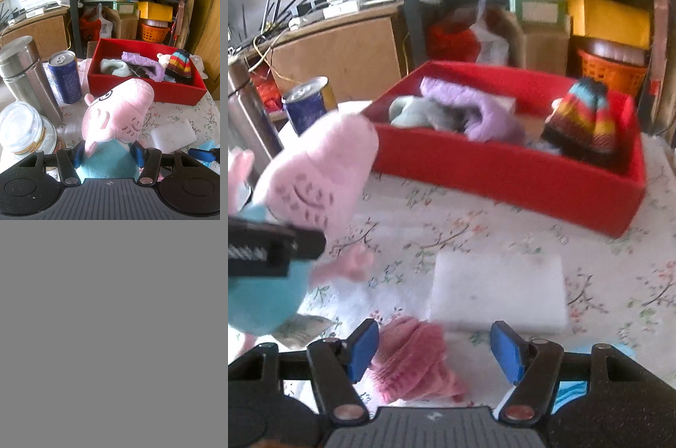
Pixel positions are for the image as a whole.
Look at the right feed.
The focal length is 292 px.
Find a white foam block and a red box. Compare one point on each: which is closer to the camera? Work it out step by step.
White foam block: at (498, 288), depth: about 20.1 cm
Red box: at (490, 171), depth: about 23.8 cm
Compare the depths: 20.1 < 23.8
Answer: white foam block
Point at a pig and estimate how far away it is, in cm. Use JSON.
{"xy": [315, 173], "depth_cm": 14.8}
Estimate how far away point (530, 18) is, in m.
0.50
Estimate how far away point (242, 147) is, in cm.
22.1
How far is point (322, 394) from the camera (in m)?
0.06
